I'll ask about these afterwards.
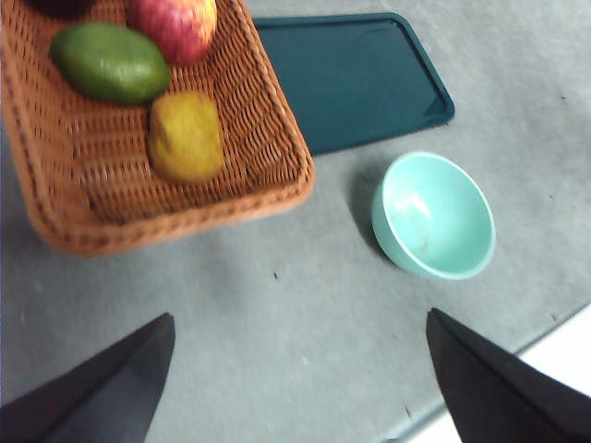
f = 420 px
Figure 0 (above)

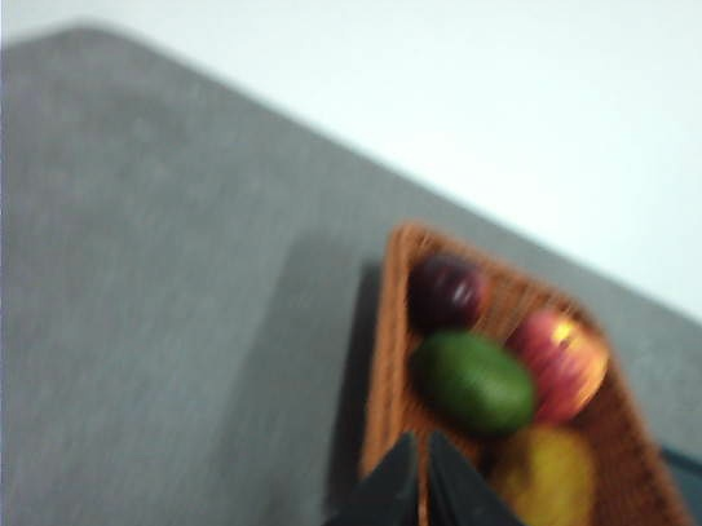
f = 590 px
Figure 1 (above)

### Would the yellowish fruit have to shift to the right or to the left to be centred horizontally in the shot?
left

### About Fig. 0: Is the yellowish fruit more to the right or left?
left

